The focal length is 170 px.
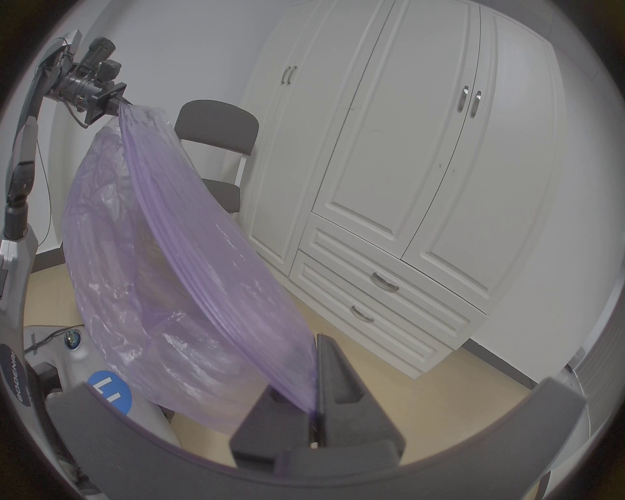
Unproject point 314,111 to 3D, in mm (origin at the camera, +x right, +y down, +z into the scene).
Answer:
(9, -586, 588)

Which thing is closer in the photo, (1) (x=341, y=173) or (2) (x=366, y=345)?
(1) (x=341, y=173)

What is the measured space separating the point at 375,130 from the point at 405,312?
66.9 centimetres

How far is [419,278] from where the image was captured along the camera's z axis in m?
0.517

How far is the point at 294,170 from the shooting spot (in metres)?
0.706

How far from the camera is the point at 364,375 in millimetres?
573

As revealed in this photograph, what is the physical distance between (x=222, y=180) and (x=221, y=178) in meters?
0.018

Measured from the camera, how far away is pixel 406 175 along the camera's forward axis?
0.481m

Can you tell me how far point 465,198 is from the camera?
0.395 metres

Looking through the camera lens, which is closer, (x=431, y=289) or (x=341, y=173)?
(x=431, y=289)

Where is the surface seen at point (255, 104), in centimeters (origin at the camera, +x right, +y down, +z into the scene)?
(-32.8, -84.0, 74.6)

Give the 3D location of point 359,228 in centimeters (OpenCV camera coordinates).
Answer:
(17.5, -8.4, 60.7)

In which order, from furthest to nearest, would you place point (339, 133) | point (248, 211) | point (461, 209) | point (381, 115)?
point (248, 211) > point (339, 133) > point (381, 115) > point (461, 209)

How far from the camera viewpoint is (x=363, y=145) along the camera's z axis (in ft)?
1.735

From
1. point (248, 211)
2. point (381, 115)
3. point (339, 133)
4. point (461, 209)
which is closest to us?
point (461, 209)

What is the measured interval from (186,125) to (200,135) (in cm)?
8.4

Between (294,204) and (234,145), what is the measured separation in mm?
401

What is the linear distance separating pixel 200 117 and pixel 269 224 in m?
0.616

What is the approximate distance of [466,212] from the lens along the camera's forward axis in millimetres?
401

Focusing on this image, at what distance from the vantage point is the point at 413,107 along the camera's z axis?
401 millimetres

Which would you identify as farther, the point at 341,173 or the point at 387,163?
the point at 341,173

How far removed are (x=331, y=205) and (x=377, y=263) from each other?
0.921ft

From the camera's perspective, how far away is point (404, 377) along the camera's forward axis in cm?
59.8
